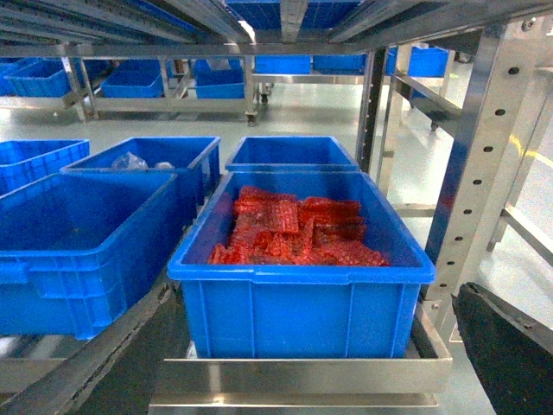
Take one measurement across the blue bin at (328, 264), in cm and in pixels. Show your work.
Actual size ≈ 34.5 cm
Edge pixels: (169, 264), (432, 264)
Apparent size = 432 − 169 = 263 px
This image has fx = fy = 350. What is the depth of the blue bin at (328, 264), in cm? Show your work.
Depth = focal length × actual size ÷ apparent size = 350 × 34.5 ÷ 263 = 45.9 cm
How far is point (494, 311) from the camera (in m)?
0.085
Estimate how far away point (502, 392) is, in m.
0.083
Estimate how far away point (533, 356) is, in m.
0.074
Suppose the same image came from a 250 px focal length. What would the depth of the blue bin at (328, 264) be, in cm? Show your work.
Depth = focal length × actual size ÷ apparent size = 250 × 34.5 ÷ 263 = 32.8 cm
